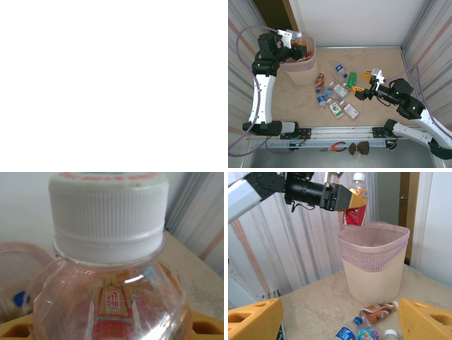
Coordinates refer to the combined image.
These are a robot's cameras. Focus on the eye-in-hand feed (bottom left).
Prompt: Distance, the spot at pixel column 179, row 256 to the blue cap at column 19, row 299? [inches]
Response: about 28.5 inches

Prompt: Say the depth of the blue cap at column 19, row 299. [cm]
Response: about 36.1 centimeters

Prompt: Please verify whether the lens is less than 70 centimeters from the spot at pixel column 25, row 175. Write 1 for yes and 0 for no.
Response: 1

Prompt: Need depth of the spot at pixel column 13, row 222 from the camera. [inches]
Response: about 20.8 inches

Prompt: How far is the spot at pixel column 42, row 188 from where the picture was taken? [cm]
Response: about 50.0 centimeters

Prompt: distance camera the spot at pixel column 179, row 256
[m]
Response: about 0.823 meters

